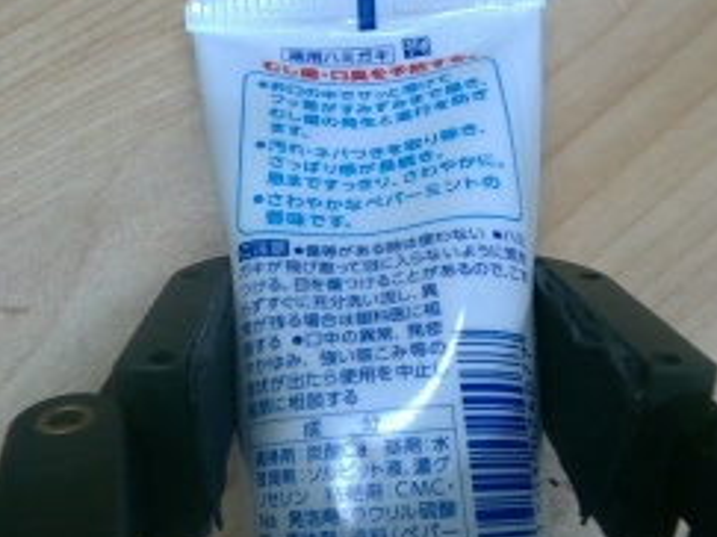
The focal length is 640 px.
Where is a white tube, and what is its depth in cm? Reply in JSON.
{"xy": [376, 302], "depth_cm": 8.7}
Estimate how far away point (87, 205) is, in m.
0.114
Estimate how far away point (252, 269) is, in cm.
9.1
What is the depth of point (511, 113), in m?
0.094
